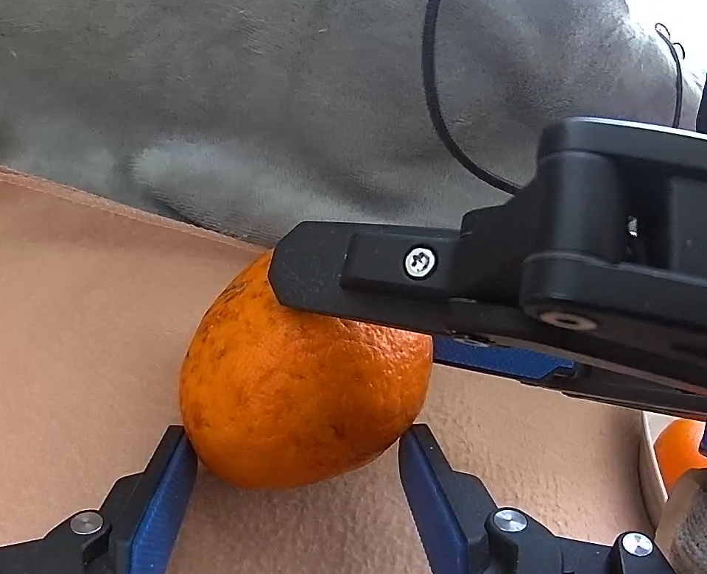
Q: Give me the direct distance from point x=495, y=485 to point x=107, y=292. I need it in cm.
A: roughly 17.6cm
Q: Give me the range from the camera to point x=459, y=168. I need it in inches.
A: Looks like 8.0in.
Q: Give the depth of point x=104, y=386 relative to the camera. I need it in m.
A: Estimated at 0.127m.
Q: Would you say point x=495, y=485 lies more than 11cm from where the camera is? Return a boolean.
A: True
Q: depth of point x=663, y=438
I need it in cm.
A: It's 21.0cm away.
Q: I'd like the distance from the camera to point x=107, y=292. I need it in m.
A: The depth is 0.152m.
